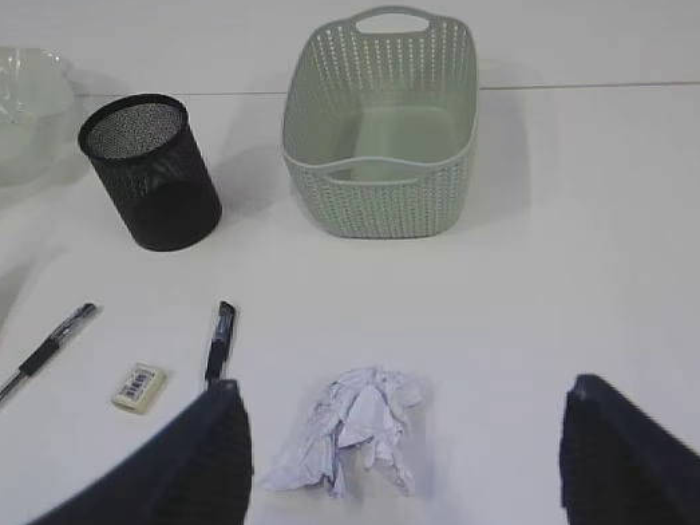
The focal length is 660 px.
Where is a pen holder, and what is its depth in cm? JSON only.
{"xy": [158, 160], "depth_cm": 49.4}
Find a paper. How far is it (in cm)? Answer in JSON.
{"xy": [360, 411], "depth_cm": 40.5}
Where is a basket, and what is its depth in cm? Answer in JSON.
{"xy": [382, 106], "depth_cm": 65.7}
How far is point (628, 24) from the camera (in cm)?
72.4
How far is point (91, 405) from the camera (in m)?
0.470
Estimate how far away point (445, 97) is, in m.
0.641
